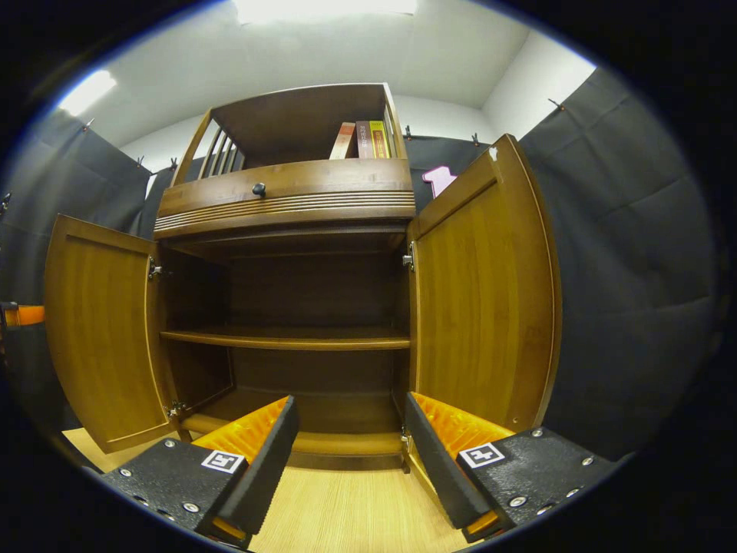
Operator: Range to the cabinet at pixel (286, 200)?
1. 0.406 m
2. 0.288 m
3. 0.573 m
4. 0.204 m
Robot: 1.
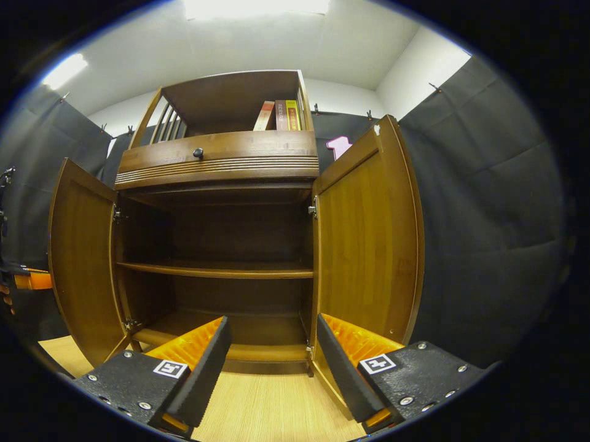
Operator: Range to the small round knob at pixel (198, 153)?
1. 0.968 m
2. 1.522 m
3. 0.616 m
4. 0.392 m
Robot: 4.
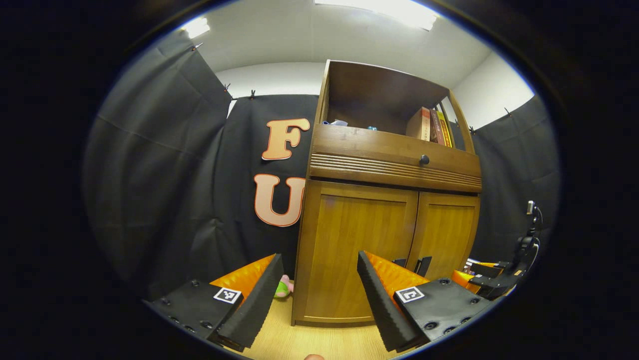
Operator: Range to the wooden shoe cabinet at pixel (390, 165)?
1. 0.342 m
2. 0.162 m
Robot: 1.
